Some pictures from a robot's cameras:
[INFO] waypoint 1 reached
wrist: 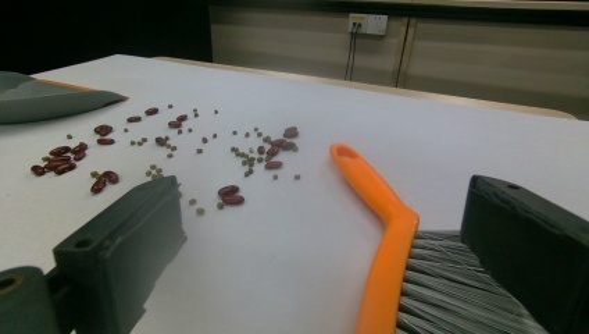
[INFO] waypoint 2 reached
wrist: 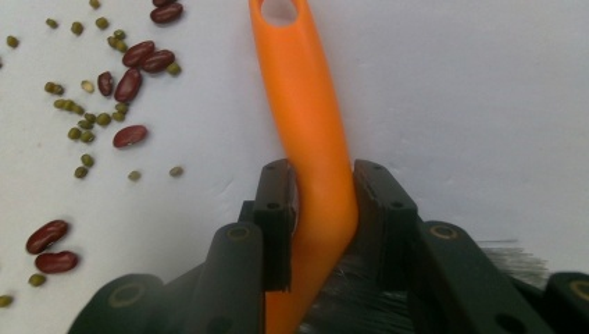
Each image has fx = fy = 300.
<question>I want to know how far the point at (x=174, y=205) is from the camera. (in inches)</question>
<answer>4.7 in.</answer>
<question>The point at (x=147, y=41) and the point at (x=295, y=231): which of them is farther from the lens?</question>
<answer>The point at (x=147, y=41).</answer>
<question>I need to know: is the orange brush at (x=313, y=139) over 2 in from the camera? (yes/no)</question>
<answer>Yes.</answer>
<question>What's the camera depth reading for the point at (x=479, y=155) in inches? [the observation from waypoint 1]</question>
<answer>10.9 in.</answer>
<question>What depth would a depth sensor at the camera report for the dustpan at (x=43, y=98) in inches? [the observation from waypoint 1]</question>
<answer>12.7 in.</answer>
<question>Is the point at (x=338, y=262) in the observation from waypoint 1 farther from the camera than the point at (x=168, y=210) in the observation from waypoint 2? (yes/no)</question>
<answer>Yes.</answer>
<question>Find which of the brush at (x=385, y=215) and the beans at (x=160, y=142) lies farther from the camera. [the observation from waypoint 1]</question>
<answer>The beans.</answer>
